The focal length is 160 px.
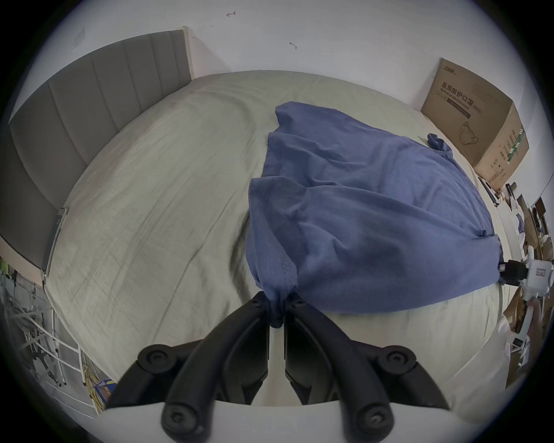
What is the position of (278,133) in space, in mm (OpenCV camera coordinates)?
(2, -132, 222)

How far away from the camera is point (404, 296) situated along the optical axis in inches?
4.80

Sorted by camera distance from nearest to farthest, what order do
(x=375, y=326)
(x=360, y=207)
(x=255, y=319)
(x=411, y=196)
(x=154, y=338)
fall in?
(x=255, y=319)
(x=154, y=338)
(x=375, y=326)
(x=360, y=207)
(x=411, y=196)

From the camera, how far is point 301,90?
40.0 cm

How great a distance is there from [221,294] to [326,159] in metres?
0.20

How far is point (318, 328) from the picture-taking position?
0.203 feet

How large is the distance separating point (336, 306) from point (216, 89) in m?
0.64

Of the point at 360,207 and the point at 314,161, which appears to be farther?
the point at 314,161

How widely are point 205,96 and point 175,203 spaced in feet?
1.39

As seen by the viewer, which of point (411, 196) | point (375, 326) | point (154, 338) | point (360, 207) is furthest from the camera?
point (411, 196)

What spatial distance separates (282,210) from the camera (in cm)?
16.1

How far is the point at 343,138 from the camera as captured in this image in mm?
242

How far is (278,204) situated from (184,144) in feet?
0.67

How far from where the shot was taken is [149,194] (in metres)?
0.17

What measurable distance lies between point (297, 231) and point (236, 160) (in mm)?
125

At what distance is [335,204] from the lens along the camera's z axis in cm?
16.7

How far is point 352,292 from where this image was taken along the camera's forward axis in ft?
0.42

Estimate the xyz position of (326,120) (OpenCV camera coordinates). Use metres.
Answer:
(0.094, -0.193, 0.264)

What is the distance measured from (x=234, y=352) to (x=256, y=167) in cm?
18.9

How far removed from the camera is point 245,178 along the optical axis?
0.18 m

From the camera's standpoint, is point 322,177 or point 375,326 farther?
point 322,177

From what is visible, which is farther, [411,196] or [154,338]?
[411,196]

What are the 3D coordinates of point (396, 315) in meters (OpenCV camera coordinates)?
(0.122, 0.096, 0.122)
